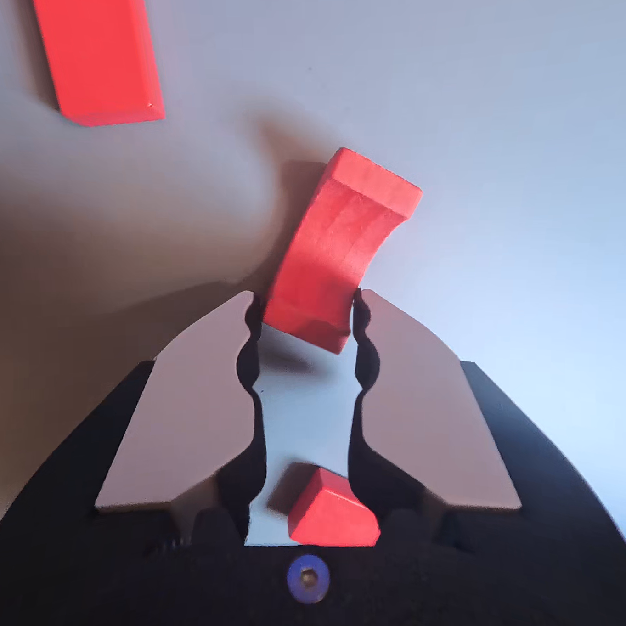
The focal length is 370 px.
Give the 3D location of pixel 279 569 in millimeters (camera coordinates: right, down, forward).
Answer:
(-5, 35, 50)

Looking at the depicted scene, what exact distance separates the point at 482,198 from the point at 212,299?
11.6 centimetres

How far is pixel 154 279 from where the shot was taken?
0.476 feet

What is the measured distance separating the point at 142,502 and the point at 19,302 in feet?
0.401

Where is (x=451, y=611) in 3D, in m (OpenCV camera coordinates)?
(0.017, 0.037, 0.046)

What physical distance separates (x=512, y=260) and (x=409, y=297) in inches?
1.81

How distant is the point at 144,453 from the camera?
0.070 metres

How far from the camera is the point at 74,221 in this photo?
0.138 m

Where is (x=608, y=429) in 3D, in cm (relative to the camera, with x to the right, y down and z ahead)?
(14.3, 5.7, 18.1)

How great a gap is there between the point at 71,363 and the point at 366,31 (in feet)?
0.554

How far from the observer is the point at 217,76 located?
0.132 m

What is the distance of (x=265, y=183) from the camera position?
0.465ft

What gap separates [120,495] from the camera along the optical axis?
0.063m

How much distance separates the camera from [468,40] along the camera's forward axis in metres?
0.138

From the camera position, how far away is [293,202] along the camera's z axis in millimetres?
144

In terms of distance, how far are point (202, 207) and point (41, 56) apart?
0.070 meters

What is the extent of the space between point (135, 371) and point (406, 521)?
0.227ft

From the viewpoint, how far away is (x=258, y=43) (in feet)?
0.432
